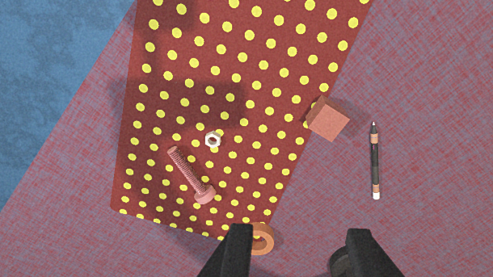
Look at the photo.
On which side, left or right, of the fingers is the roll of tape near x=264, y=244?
Left.
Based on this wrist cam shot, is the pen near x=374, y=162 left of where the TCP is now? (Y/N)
N.
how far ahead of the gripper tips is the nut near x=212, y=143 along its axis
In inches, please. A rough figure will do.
11 in.
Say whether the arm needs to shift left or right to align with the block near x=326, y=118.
Right.
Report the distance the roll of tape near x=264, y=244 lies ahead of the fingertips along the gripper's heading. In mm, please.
278 mm.
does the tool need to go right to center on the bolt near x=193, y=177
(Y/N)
N.
